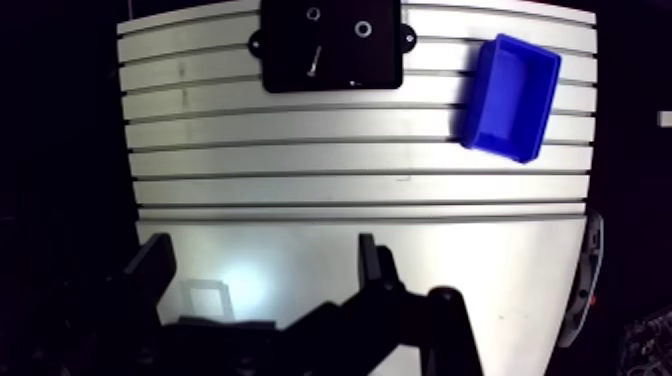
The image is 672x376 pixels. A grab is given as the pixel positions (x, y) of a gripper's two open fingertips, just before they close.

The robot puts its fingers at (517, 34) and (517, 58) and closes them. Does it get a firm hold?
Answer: Yes

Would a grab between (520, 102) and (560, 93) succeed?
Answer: Yes

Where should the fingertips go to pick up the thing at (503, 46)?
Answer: [[471, 61], [497, 89]]

